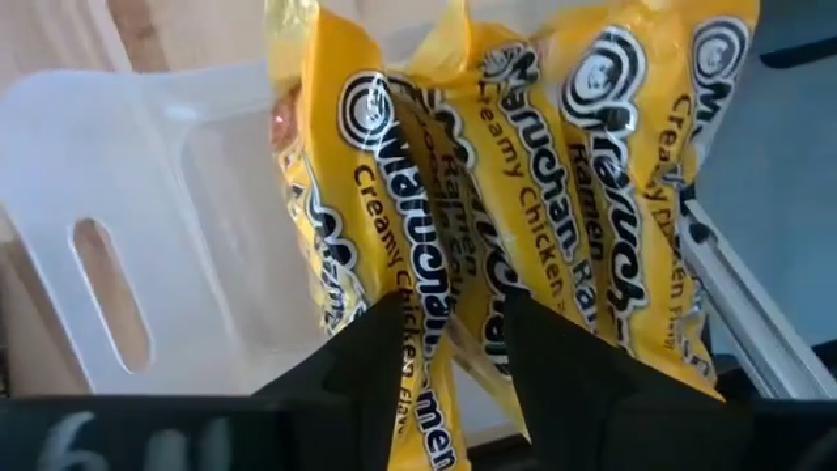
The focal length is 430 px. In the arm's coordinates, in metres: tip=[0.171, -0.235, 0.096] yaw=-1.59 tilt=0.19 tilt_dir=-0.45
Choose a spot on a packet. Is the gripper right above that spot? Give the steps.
Packet: pixel (373, 250)
Where the gripper would land: (456, 304)
Gap right in the picture ≈ -0.021 m
Gap up in the picture ≈ 0.018 m
Picture right, in the arm's axes = (cos(yaw), sin(yaw)) = (cos(-1.59), sin(-1.59)) = (-0.019, -1.000)
Picture up, in the arm's axes = (-sin(yaw), cos(yaw)) = (1.000, -0.019)
Move = gap right × picture right + gap up × picture up = -0.021 × (-0.019, -1.000) + 0.018 × (1.000, -0.019) = (0.018, 0.021) m
Goal = tip + move = (0.171, -0.235) + (0.018, 0.021) = (0.189, -0.214) m
Length of the move = √(0.018² + 0.021²) = 0.028 m
Lined up (within 0.02 m)? 0.028 ≥ 0.02, so no
